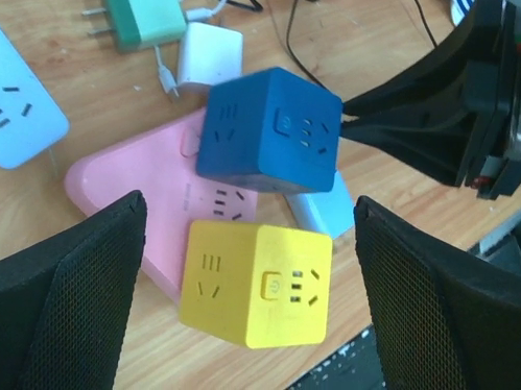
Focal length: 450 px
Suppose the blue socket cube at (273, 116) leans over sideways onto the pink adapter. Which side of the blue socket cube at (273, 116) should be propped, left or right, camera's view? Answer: left
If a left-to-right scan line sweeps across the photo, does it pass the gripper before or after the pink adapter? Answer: after
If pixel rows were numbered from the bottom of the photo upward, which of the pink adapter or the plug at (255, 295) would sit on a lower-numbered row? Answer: the plug
